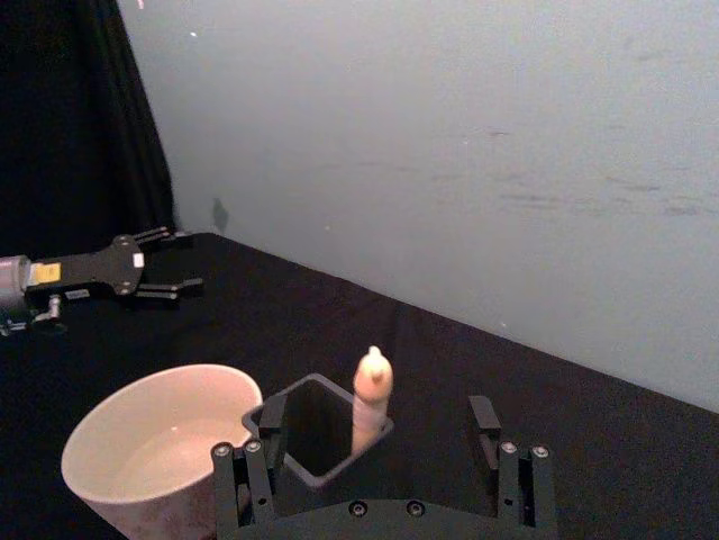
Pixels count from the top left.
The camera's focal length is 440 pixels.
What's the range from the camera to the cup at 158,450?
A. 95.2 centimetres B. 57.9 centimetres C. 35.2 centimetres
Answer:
C
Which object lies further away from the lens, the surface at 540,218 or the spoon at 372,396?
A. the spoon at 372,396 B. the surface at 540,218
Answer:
B
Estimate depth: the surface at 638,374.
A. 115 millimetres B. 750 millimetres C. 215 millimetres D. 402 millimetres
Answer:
D
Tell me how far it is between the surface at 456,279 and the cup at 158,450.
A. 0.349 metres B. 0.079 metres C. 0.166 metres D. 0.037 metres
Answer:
A
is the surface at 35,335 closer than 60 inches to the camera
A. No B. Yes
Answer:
B
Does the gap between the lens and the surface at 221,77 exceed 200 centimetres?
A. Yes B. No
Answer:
B
